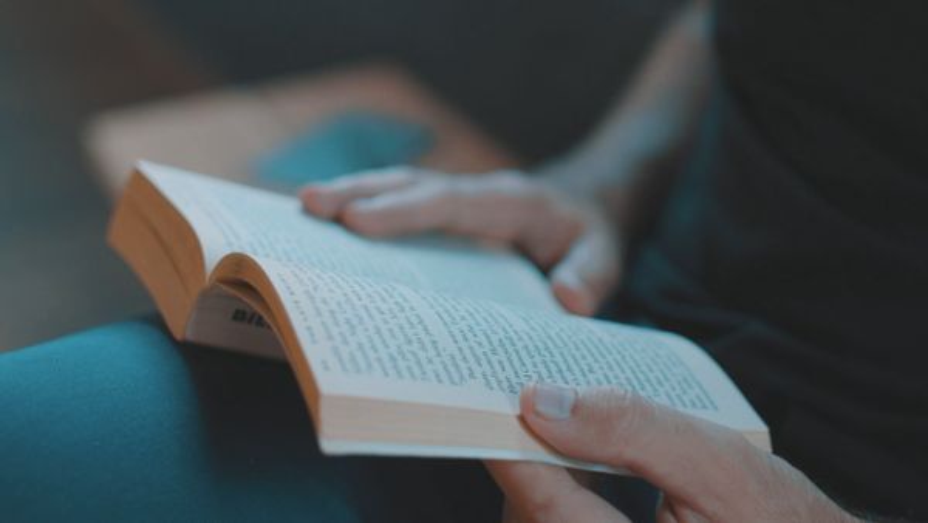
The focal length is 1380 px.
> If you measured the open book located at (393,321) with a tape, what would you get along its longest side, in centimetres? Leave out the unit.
23.0
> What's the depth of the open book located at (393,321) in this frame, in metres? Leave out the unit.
0.437
